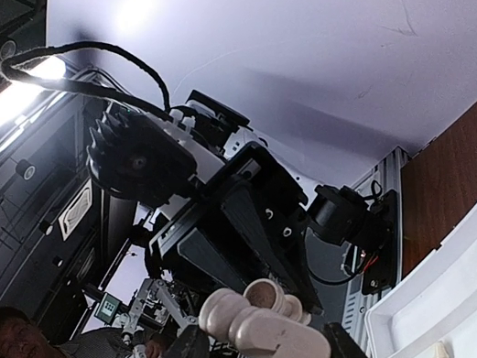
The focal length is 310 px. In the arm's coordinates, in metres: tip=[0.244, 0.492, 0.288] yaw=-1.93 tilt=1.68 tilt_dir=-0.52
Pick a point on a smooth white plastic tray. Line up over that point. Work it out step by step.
Smooth white plastic tray: pixel (475, 297)
Where the gripper would land: below the image
Offset right in the image ≈ 0.030 m
Offset up in the image ≈ 0.137 m
Image right, in the arm's axes = (cos(yaw), sin(yaw)) = (cos(-1.93), sin(-1.93)) = (-0.352, -0.936)
Image up, in the arm's axes = (-sin(yaw), cos(yaw)) = (0.936, -0.352)
Move = offset right · image right + offset up · image up = 0.030 · (-0.352, -0.936) + 0.137 · (0.936, -0.352) = (0.118, -0.076) m
Target = tip + move = (0.244, 0.492) + (0.118, -0.076) = (0.362, 0.416) m
Length of the move = √(0.118² + (-0.076)²) = 0.140 m
Already lined up (within 0.02 m)? 0.140 ≥ 0.02, so no
